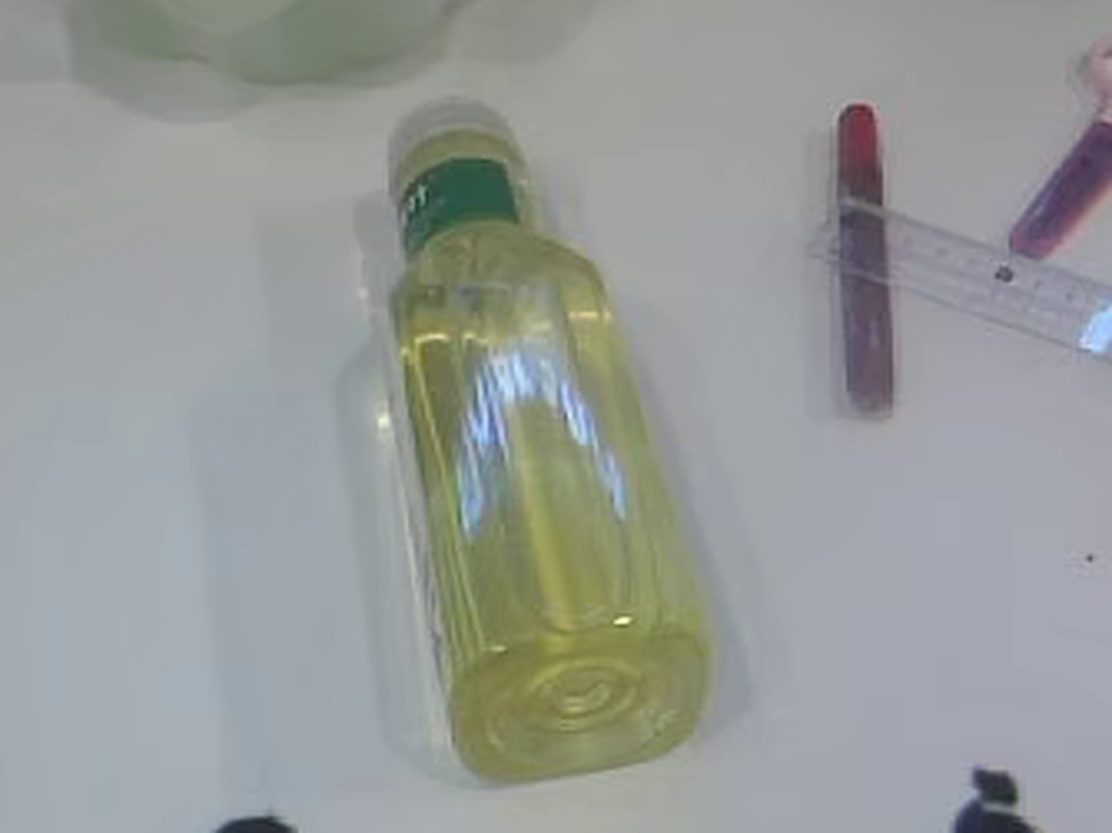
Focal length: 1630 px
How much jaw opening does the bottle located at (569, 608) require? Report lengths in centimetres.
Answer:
5.9 cm
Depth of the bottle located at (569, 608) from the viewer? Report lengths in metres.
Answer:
0.364 m
